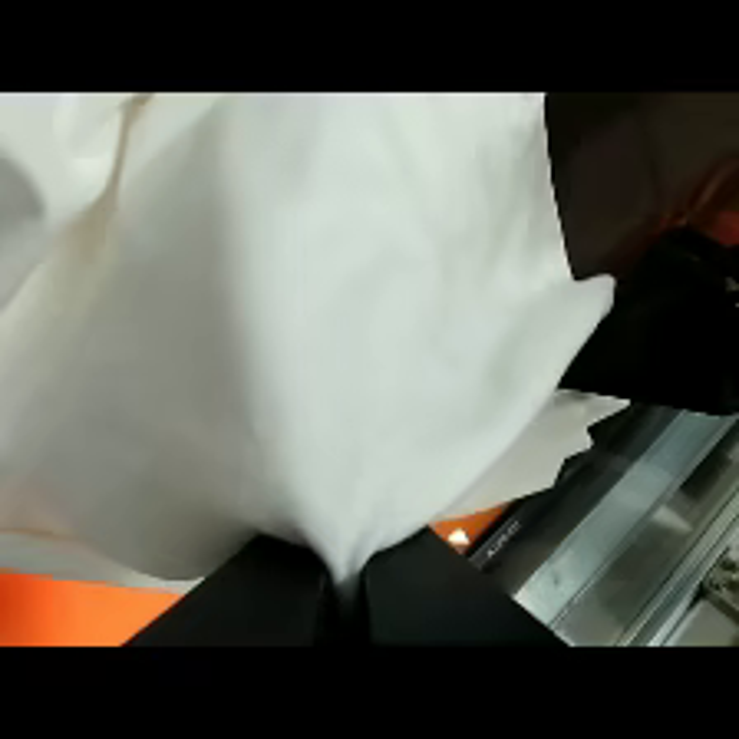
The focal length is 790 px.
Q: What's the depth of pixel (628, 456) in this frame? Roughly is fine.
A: 51 cm
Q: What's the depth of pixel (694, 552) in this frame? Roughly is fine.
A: 55 cm
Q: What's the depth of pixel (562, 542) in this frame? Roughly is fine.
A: 48 cm
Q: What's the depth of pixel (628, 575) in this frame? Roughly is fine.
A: 52 cm
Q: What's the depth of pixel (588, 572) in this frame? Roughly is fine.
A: 49 cm
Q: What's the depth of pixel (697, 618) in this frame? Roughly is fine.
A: 54 cm
